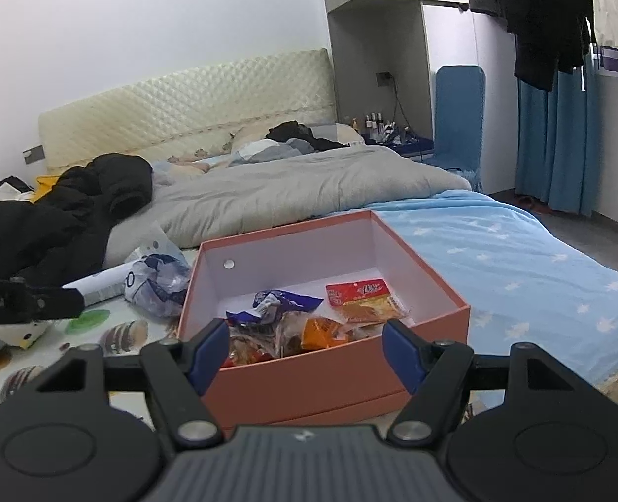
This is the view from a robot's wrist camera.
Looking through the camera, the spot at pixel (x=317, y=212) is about 0.9 m away.
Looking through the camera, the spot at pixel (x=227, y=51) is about 1.9 m away.
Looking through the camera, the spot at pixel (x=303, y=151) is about 1.4 m away.
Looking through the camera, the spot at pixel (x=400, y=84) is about 2.0 m away.
